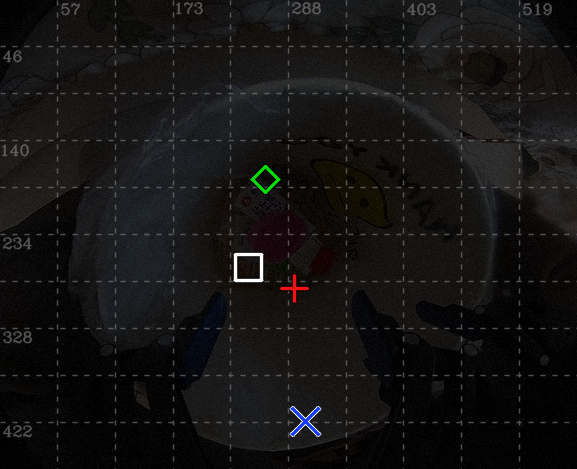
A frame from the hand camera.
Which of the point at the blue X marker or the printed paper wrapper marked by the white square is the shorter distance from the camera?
The point at the blue X marker.
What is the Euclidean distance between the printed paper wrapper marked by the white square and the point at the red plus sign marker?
83mm.
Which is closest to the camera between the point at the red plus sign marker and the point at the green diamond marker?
The point at the green diamond marker.
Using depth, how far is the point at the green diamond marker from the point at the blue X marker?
294mm.
